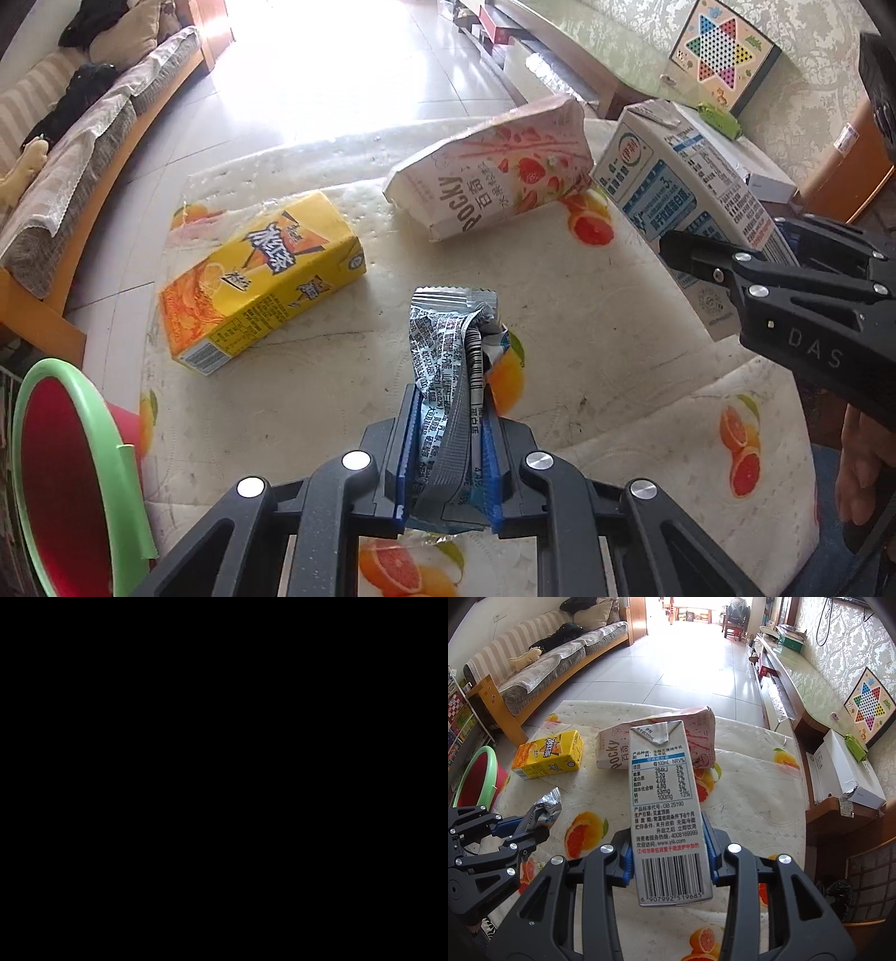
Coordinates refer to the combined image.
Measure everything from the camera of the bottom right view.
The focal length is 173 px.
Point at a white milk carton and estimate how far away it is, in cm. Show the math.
Location: (667, 810)
Edge pixels: (630, 818), (700, 810)
Size in the image = √((700 − 630)² + (818 − 810)²) = 70 px
Real size ≈ 3.6 cm
Depth = focal length × real size ÷ size in the image = 173 × 3.6 ÷ 70 = 8.9 cm
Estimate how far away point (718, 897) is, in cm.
14.9
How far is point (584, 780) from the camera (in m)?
0.230
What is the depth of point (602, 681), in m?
1.231
